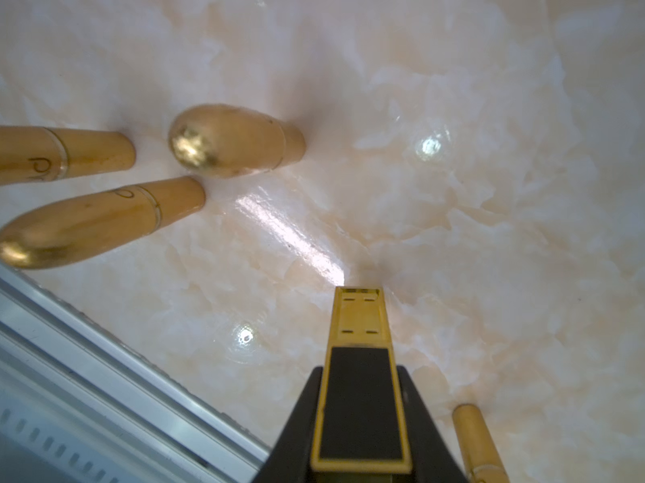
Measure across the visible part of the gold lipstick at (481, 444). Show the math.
True span ≈ 1.8 cm
Opposite edges: (461, 453), (492, 440)
Span in pixels = √((492 − 461)² + (453 − 440)²) = 34 px
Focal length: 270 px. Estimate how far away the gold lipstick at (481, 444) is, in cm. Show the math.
Depth = focal length × true span ÷ span in pixels = 270 × 1.8 ÷ 34 = 14.3 cm
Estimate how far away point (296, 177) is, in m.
0.13
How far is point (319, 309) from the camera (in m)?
0.15
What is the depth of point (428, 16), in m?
0.11
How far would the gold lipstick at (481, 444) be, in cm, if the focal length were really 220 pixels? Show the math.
Depth = focal length × true span ÷ span in pixels = 220 × 1.8 ÷ 34 = 11.6 cm
